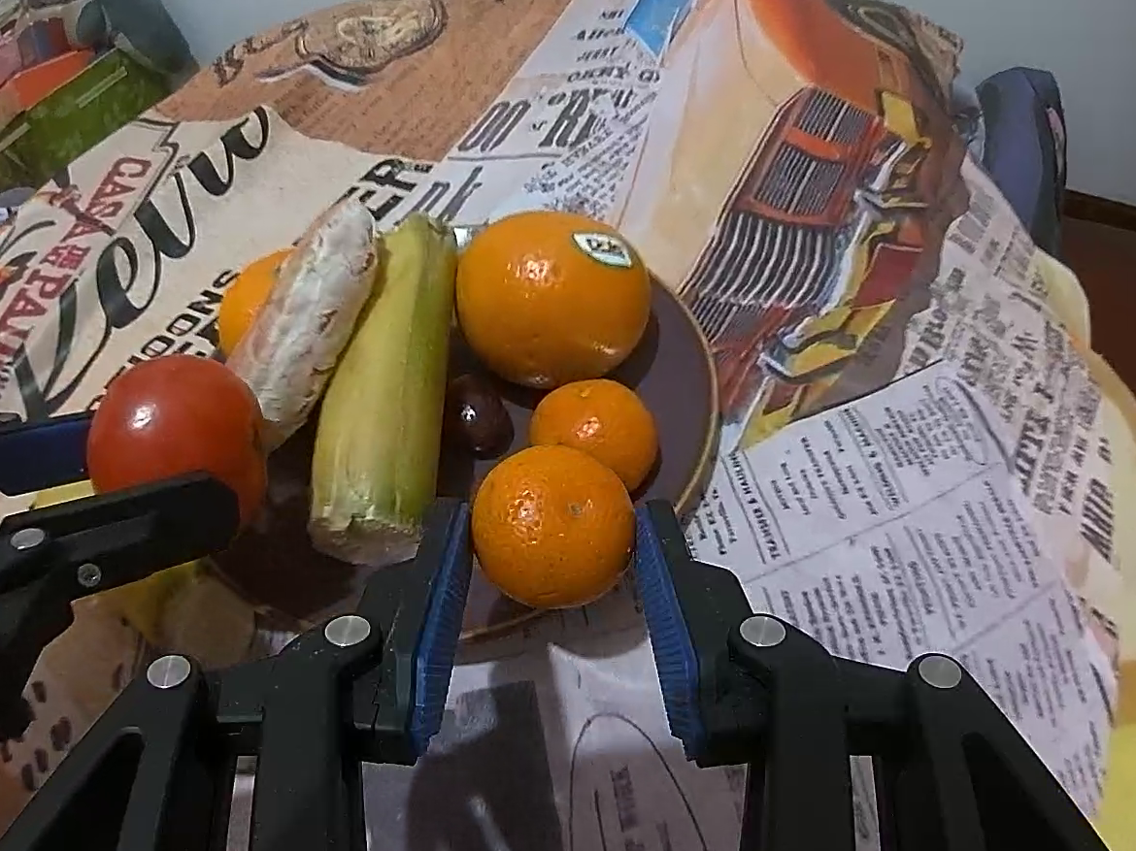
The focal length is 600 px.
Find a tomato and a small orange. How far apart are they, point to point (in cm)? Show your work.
Tomato: pixel (178, 425), depth: about 11.5 cm
Small orange: pixel (553, 527), depth: about 10.9 cm
Offset across the image: about 8.5 cm
Depth offset = 11.5 - 10.9 = 0.6 cm
Straight-line distance = sqrt(offset across the image^2 + depth offset^2) = sqrt(8.5^2 + 0.6^2) = 8.5 cm
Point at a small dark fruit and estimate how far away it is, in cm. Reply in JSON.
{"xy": [481, 415], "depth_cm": 19.3}
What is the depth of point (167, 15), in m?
1.084
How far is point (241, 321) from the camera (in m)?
0.196
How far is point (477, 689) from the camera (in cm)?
14.6
